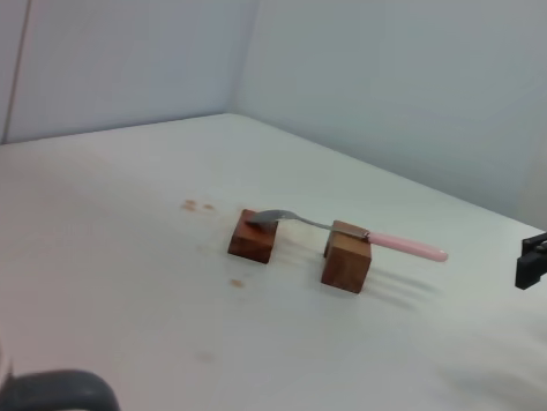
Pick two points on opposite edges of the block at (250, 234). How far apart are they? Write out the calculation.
Actual size: about 2.9 cm
Opposite edges: (234, 230), (273, 241)
Apparent size = sqrt((273 - 234)^2 + (241 - 230)^2) = 41 px
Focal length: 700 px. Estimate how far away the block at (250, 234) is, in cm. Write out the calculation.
Distance from the camera = focal length * actual size / apparent size = 700 * 2.9 / 41 = 49.5 cm
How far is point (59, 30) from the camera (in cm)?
57.8
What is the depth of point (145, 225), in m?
0.503
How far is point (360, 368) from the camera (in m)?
0.405
